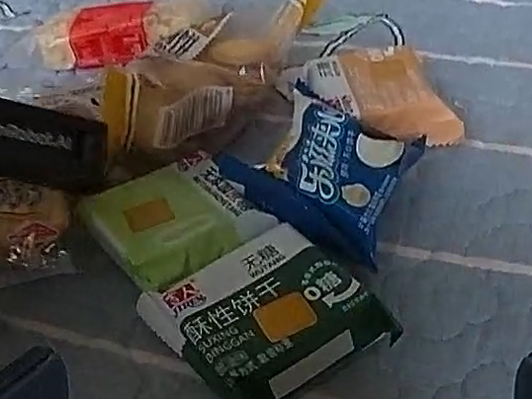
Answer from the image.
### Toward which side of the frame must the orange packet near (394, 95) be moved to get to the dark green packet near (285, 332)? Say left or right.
left

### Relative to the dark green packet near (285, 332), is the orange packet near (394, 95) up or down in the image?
up

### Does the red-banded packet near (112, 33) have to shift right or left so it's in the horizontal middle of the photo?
right

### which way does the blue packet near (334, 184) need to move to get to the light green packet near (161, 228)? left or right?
left

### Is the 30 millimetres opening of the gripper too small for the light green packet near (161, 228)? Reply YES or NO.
YES

